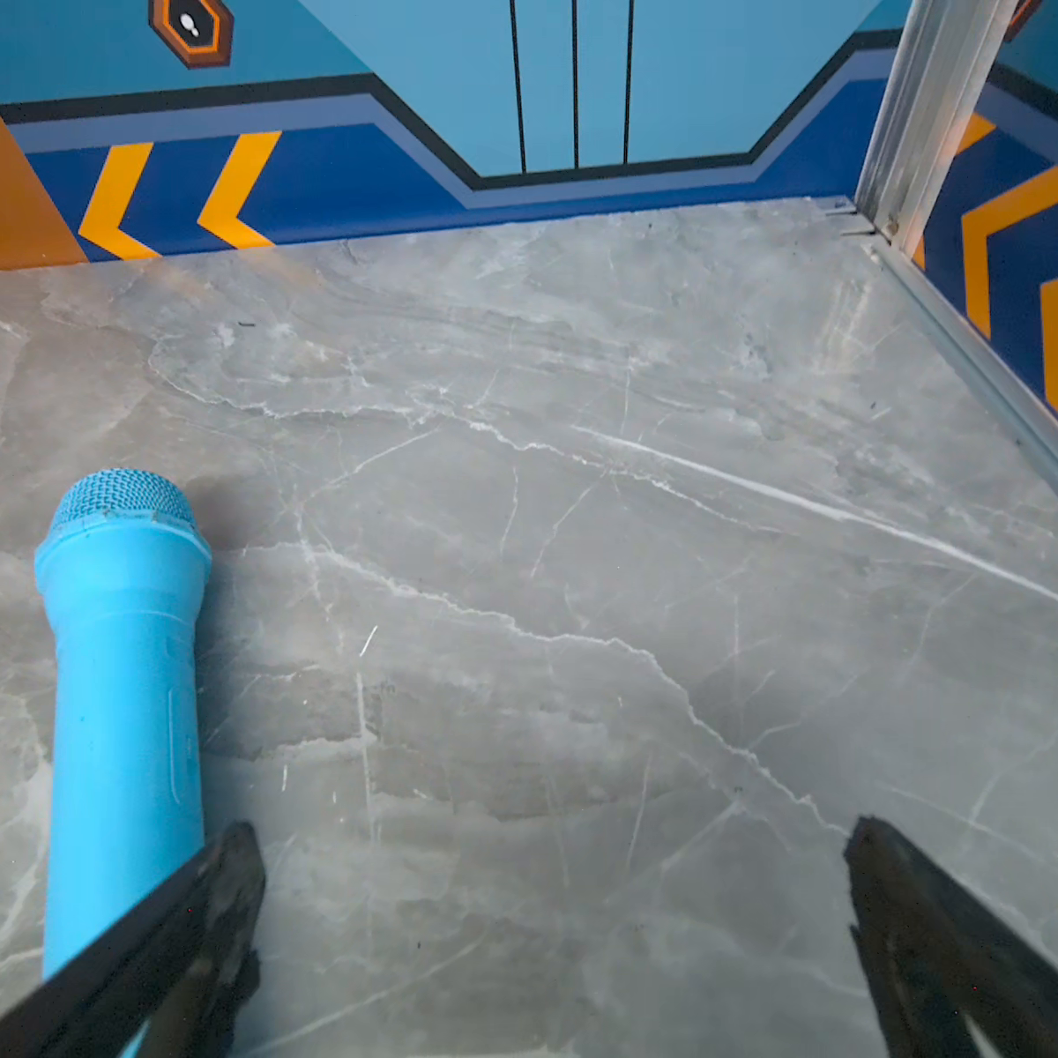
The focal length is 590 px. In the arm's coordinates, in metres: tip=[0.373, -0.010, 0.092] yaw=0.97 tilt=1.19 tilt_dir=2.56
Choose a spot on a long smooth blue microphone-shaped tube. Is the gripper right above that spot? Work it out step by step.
Long smooth blue microphone-shaped tube: at (125, 553)
Spot straight below the gripper: (565, 939)
Error right in the picture ≈ -0.136 m
Error up in the picture ≈ 0.092 m
Picture right, in the arm's axes = (cos(yaw), sin(yaw)) = (cos(0.97), sin(0.97)) = (0.565, 0.825)
Picture up, in the arm's axes = (-sin(yaw), cos(yaw)) = (-0.825, 0.565)
Move = error right * picture right + error up * picture up = -0.136 * (0.565, 0.825) + 0.092 * (-0.825, 0.565) = (-0.153, -0.060) m
Target = tip + move = (0.373, -0.010) + (-0.153, -0.060) = (0.220, -0.070) m
Length of the move = sqrt((-0.153)^2 + (-0.060)^2) = 0.164 m
Lined up (within 0.02 m)? 0.164 >= 0.02, so no
